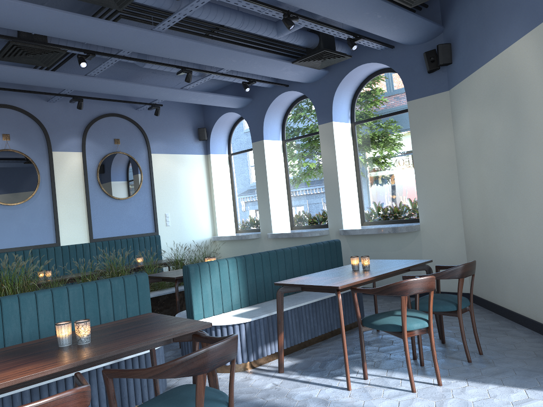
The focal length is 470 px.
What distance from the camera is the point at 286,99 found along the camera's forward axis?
838 centimetres

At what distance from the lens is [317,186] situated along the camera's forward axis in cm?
827

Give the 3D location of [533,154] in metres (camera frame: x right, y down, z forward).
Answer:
(2.32, -0.43, 4.17)

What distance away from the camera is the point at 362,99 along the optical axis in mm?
7510

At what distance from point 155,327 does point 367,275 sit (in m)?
1.89

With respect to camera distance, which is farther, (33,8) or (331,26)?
(331,26)

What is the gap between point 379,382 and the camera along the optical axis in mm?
3526

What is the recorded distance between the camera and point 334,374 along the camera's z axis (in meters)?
3.79

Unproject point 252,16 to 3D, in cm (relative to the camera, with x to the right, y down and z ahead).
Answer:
(-23, -224, 564)

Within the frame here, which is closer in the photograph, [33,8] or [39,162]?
[33,8]

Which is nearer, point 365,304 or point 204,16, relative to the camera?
point 204,16

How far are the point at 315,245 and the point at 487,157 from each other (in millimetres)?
2092

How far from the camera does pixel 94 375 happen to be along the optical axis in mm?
3121

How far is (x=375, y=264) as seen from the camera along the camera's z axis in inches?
178

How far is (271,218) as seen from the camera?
27.7ft

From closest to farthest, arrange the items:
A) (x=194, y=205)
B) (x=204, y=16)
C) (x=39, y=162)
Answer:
(x=204, y=16) < (x=39, y=162) < (x=194, y=205)

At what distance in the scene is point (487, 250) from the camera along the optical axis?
17.4ft

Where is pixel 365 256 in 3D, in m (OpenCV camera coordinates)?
(0.84, 0.48, 4.20)

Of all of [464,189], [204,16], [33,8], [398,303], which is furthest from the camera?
[398,303]

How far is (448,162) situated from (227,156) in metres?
5.09

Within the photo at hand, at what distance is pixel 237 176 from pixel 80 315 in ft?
21.4

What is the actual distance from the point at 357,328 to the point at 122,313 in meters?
2.59

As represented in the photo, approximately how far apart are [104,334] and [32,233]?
213 inches
